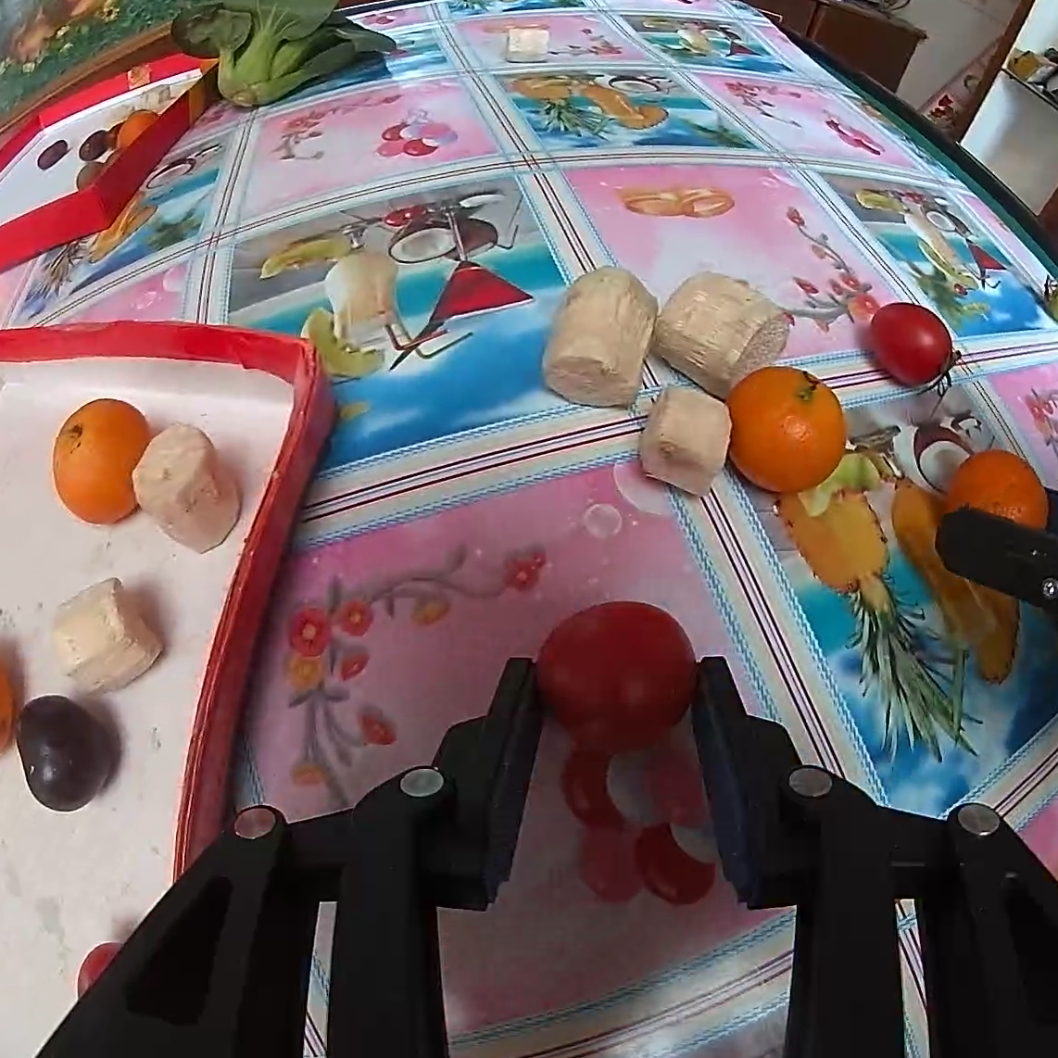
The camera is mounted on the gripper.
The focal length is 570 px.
For this image, determine the depth of the large orange at pixel (x=789, y=434). In centimeters, please.
=> 14.0
6.3 centimetres of clearance, enough for the red tomato at pixel (x=614, y=669)? True or false?
=> true
